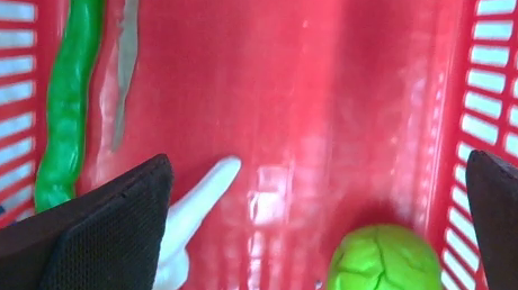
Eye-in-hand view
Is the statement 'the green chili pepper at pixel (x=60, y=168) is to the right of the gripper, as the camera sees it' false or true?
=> false
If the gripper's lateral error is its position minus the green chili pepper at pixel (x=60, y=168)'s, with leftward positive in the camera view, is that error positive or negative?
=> negative
